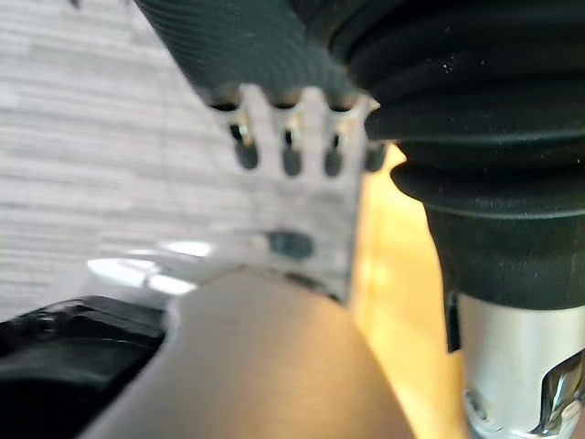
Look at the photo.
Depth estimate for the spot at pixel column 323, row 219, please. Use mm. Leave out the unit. 617
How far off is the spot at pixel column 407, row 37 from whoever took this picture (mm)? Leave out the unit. 55
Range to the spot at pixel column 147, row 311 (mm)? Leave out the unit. 125
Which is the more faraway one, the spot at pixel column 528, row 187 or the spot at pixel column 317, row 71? spot at pixel column 317, row 71
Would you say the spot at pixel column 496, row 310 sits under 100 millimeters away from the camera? yes
